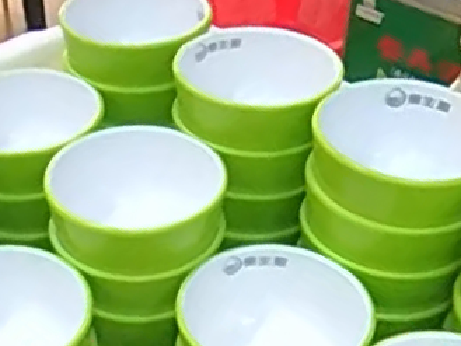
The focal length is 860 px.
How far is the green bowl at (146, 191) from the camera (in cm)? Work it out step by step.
Endpoints: (44, 191), (226, 191)
True size ≈ 11.2 cm
Apparent size = 226 − 44 = 182 px
Distance = focal length × true size ÷ apparent size = 860 × 11.2 ÷ 182 = 52.9 cm
